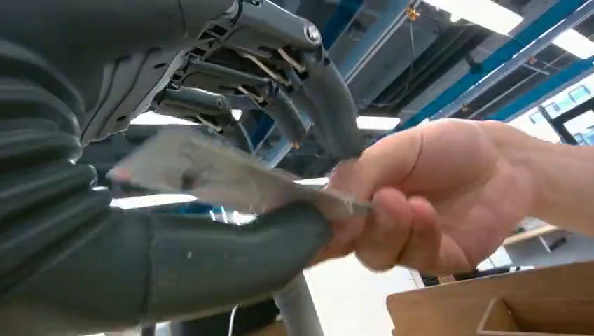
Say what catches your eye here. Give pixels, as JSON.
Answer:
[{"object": "card", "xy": [225, 178]}]

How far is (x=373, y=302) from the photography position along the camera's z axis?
1.391 ft

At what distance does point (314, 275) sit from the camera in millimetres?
410

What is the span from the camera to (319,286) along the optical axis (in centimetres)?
40.6

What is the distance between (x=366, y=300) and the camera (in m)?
0.422
